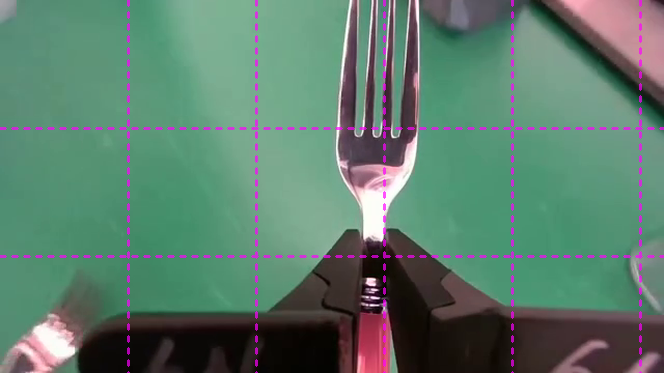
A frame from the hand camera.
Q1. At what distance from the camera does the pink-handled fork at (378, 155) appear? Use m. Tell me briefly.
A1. Estimated at 0.101 m.

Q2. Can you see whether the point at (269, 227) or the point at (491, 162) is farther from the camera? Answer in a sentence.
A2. The point at (491, 162) is farther.

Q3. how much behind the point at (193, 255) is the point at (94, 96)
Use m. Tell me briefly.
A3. 0.044 m.

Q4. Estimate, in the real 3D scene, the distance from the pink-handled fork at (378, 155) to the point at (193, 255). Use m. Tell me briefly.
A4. About 0.175 m apart.

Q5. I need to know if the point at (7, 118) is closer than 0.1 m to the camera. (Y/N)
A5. N

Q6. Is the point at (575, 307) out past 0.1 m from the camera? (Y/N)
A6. Y

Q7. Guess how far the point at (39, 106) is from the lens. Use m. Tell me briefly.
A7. Estimated at 0.261 m.

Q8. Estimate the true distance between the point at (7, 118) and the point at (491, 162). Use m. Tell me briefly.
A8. Around 0.383 m, point to point.

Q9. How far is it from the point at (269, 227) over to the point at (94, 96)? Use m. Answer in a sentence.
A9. My estimate is 0.183 m.

